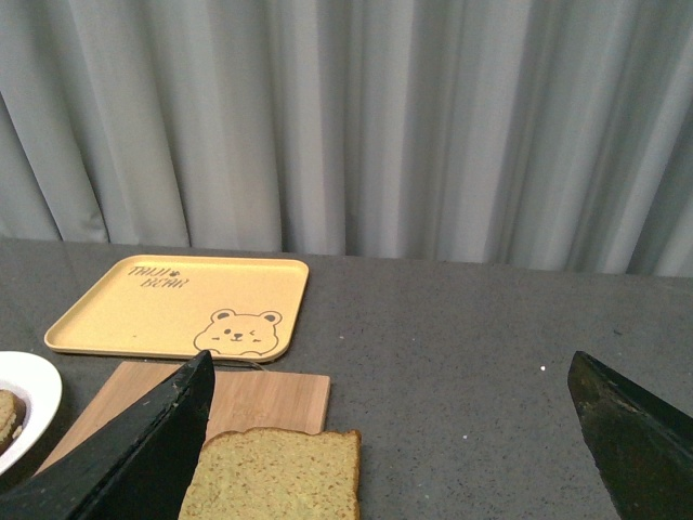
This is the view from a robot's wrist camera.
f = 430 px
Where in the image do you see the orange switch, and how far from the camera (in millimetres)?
I'd need a view that shows the orange switch, and this one doesn't.
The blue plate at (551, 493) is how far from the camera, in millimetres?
I don't see any blue plate in this image.
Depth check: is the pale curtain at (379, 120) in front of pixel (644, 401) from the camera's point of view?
Nope.
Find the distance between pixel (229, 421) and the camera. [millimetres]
It's roughly 420 mm from the lens.
